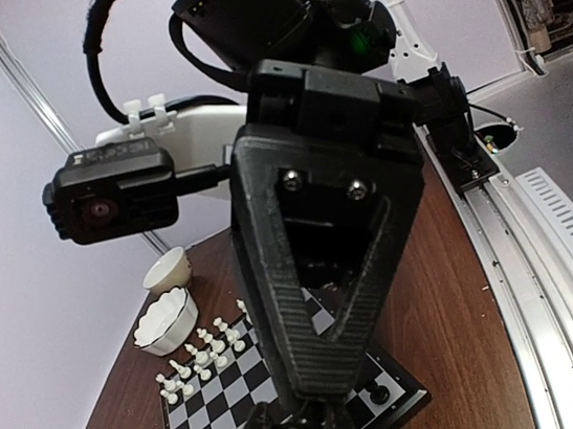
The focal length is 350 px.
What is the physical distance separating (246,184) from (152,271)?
70.0cm

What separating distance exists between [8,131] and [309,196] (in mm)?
905

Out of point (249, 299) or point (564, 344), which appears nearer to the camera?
point (249, 299)

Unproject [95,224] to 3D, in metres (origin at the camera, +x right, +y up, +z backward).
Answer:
(-0.077, -0.003, -0.129)

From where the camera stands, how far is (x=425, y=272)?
14.64 inches

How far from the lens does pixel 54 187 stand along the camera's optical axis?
113 mm

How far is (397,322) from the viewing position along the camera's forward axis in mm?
343

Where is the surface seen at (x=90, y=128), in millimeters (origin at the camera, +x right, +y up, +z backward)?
(-504, 228, -800)

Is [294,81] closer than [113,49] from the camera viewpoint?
Yes

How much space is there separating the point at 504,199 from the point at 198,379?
45.6 cm

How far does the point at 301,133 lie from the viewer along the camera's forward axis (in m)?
0.12

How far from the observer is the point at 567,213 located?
295mm

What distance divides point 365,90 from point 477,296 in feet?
0.91

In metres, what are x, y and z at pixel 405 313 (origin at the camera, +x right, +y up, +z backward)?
(0.126, -0.103, -0.346)

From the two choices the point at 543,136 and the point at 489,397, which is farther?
the point at 543,136

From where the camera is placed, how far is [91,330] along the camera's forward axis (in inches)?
26.22

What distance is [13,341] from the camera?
0.50m

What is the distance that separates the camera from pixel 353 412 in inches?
10.63

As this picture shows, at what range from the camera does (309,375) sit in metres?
0.08

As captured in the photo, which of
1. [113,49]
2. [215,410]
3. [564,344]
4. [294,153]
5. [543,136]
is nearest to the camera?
[294,153]

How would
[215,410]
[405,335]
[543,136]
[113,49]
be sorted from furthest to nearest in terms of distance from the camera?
[113,49] → [543,136] → [215,410] → [405,335]

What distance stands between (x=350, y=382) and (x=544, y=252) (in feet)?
1.03

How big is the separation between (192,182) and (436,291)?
0.982ft
